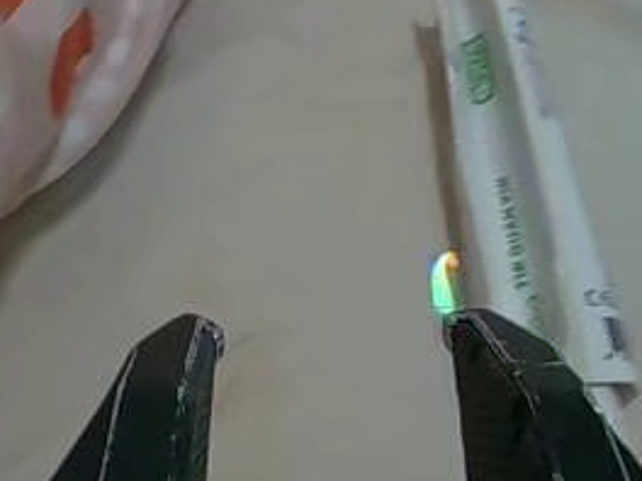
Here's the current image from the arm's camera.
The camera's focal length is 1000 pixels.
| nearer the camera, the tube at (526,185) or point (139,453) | Point (139,453). |
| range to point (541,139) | 0.257 m. |
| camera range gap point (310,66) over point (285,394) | 0.059 m. |
